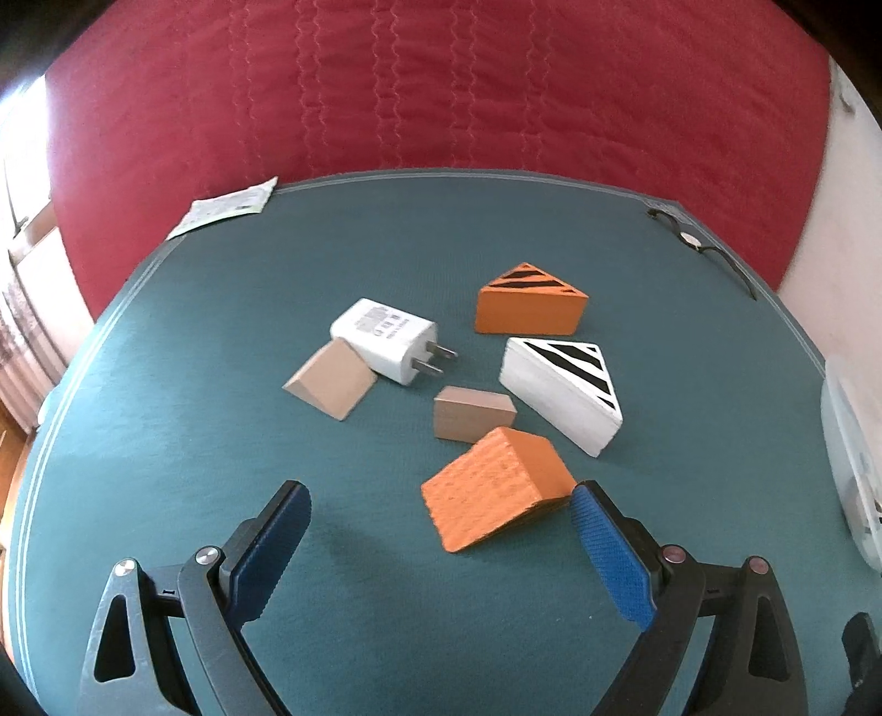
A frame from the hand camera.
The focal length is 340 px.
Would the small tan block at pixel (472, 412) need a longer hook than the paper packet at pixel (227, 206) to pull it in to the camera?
no

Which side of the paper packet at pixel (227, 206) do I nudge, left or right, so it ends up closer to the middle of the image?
left

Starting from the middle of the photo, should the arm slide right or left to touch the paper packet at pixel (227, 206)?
left

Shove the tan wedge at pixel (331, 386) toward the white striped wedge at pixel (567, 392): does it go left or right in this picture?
right

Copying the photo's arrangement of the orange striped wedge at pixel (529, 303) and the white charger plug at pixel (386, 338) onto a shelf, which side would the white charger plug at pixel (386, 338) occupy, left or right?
left

